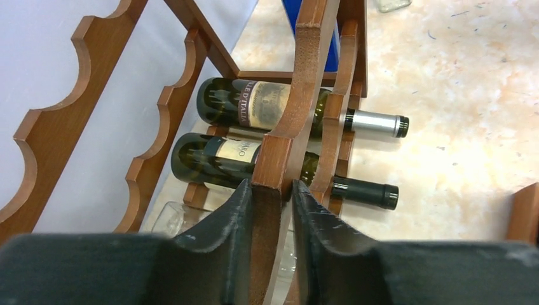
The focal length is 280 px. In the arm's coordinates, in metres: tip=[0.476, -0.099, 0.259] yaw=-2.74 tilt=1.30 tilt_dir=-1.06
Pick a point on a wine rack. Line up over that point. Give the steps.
Wine rack: pixel (51, 127)
Where the gripper would land: (274, 188)
Offset right in the picture ≈ -0.186 m
Offset up in the picture ≈ 0.065 m
Picture right, in the arm's axes = (cos(yaw), sin(yaw)) = (cos(-2.74), sin(-2.74)) = (-0.920, -0.391)
Picture up, in the arm's axes = (-sin(yaw), cos(yaw)) = (0.391, -0.920)
Move = offset right · picture right + offset up · picture up = -0.186 · (-0.920, -0.391) + 0.065 · (0.391, -0.920) = (0.197, 0.013) m
New position = tip + move = (0.476, -0.099) + (0.197, 0.013) = (0.673, -0.086) m
Length of the move = √(0.197² + 0.013²) = 0.197 m
Lined up to begin with (within 0.02 m)? 0.197 ≥ 0.02, so no
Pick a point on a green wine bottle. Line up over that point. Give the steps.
Green wine bottle: pixel (212, 160)
Where the gripper would land: (274, 188)
Offset right in the picture ≈ -0.142 m
Offset up in the picture ≈ 0.091 m
Picture right, in the arm's axes = (cos(yaw), sin(yaw)) = (cos(-2.74), sin(-2.74)) = (-0.920, -0.391)
Picture up, in the arm's axes = (-sin(yaw), cos(yaw)) = (0.391, -0.920)
Move = offset right · picture right + offset up · picture up = -0.142 · (-0.920, -0.391) + 0.091 · (0.391, -0.920) = (0.166, -0.028) m
New position = tip + move = (0.476, -0.099) + (0.166, -0.028) = (0.642, -0.127) m
Length of the move = √(0.166² + (-0.028)²) = 0.168 m
Lined up to begin with (within 0.02 m)? 0.168 ≥ 0.02, so no
